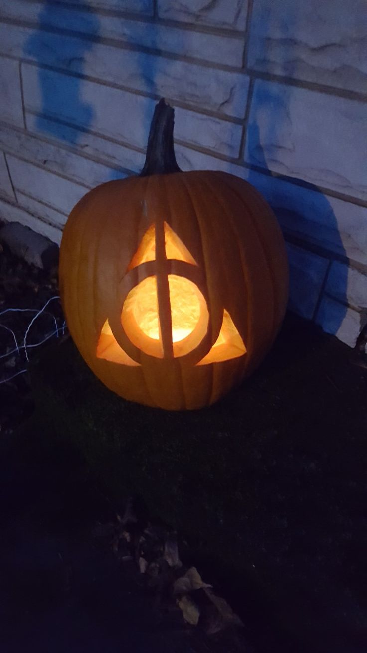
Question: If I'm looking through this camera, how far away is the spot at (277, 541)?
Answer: about 720 mm

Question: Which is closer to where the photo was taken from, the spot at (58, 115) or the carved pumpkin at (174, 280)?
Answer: the carved pumpkin at (174, 280)

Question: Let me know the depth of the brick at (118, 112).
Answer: about 1103 mm

